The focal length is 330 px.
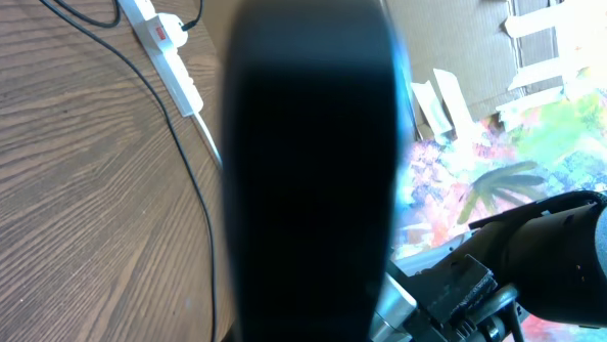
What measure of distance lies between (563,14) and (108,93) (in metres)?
1.09

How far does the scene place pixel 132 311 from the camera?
0.30 m

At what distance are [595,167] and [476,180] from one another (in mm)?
366

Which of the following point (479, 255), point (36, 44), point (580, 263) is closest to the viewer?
point (580, 263)

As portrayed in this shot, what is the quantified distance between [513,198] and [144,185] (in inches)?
45.65

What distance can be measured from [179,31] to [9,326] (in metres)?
0.43

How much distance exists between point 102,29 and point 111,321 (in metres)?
0.34

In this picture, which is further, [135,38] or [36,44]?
[135,38]

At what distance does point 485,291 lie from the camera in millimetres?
194

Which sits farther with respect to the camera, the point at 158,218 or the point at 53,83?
the point at 158,218

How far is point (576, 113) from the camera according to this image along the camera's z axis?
39.24 inches

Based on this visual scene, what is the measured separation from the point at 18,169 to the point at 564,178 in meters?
1.36

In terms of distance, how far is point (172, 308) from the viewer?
70 mm

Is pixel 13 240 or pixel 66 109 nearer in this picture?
pixel 13 240

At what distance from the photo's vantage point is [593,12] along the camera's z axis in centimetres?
88.2

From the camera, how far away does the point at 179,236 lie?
0.41 m

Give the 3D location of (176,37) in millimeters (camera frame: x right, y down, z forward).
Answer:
(-192, -201, 496)

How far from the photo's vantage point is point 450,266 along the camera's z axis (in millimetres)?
220

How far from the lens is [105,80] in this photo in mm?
380

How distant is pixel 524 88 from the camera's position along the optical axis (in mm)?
966

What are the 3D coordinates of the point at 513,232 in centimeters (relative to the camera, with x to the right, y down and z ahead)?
(12.1, 3.6, 19.1)

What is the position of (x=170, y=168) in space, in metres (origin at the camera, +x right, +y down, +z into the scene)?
(-0.182, -0.004, 0.449)

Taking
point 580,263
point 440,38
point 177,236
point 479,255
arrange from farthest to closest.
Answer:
1. point 440,38
2. point 177,236
3. point 479,255
4. point 580,263
